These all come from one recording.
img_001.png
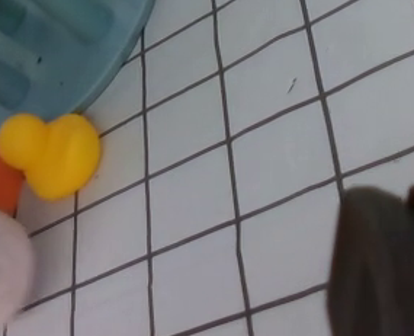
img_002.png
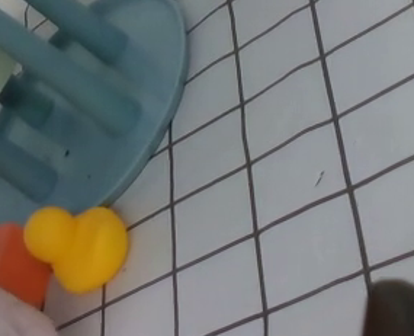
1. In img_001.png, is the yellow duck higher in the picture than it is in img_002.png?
yes
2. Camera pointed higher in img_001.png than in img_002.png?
no
